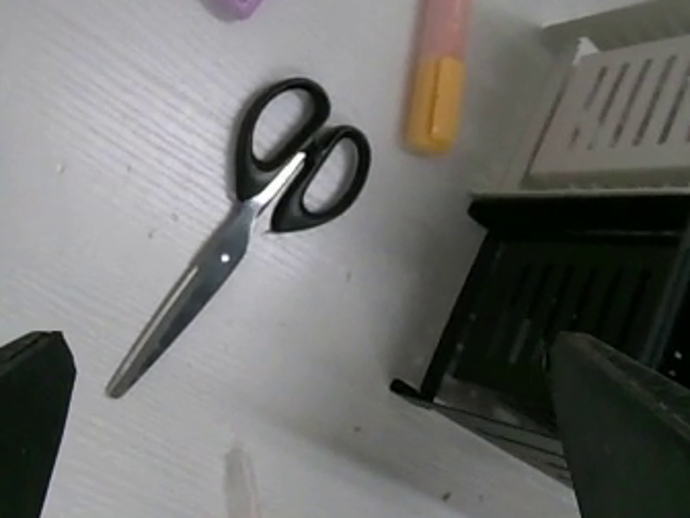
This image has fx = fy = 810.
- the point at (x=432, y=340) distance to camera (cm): 40.6
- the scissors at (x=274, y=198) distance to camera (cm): 35.0
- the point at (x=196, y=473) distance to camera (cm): 33.8
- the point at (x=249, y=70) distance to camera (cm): 34.4
